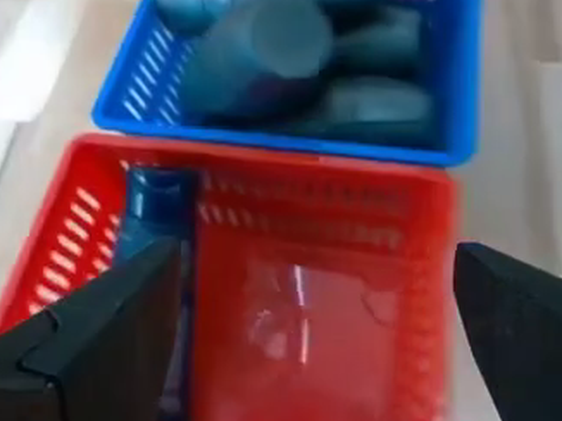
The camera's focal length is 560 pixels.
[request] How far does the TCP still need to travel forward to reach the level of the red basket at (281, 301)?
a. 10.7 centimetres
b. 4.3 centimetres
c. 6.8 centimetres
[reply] a
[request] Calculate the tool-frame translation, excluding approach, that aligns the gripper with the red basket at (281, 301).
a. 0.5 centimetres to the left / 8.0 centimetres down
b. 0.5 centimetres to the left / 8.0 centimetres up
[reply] a
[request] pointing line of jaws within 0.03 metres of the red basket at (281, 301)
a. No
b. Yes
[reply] a
